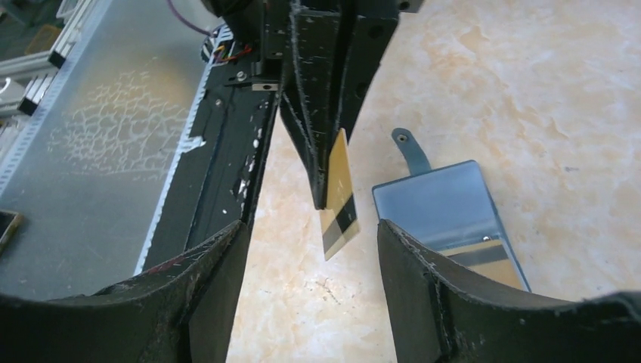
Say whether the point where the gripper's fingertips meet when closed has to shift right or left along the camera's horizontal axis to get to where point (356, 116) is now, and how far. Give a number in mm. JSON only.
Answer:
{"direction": "right", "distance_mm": 24}

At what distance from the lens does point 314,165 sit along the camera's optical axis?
0.669ft

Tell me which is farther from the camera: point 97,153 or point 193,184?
point 97,153

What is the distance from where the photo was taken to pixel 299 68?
0.543 feet

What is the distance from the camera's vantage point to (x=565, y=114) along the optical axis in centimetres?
31.0

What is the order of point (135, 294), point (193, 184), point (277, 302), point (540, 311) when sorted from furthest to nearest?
1. point (193, 184)
2. point (277, 302)
3. point (135, 294)
4. point (540, 311)

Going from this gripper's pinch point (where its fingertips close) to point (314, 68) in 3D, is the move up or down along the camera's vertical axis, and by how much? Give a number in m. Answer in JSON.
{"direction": "up", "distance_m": 0.079}

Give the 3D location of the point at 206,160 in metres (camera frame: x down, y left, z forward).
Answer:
(-0.030, 0.148, 0.424)

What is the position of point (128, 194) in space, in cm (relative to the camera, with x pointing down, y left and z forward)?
(1.5, 26.3, 44.2)

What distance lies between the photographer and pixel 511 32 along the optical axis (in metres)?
0.371

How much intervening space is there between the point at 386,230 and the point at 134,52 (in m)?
0.654

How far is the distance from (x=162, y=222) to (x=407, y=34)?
391 mm

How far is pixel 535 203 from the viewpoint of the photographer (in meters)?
0.286

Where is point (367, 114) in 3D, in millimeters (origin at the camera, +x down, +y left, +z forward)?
(-81, -55, 384)

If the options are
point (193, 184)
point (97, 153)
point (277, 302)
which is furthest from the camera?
point (97, 153)

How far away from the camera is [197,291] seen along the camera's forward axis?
88 millimetres

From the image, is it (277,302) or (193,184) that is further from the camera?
(193,184)

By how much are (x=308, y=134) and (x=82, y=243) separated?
404 millimetres

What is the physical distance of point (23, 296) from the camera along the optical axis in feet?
1.387

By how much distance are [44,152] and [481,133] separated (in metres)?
0.671

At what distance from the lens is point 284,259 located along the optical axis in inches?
13.32

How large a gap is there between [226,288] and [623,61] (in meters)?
0.415

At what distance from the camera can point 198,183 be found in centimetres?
41.2

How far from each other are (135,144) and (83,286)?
0.206m

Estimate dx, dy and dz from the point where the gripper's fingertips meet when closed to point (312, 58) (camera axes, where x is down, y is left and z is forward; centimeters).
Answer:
(-8.3, 0.0, 1.3)

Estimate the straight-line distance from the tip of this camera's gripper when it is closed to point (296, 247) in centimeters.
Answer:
19.7

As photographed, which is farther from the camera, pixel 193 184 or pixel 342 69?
pixel 193 184
